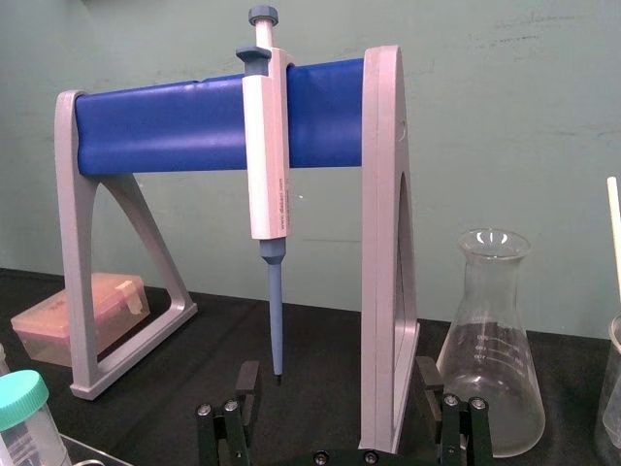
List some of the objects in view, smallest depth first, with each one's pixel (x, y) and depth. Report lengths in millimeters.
1. plastic tube with teal cap: [264, 80]; 231 mm
2. glass erlenmeyer flask: [485, 352]; 241 mm
3. pink plastic box: [120, 302]; 453 mm

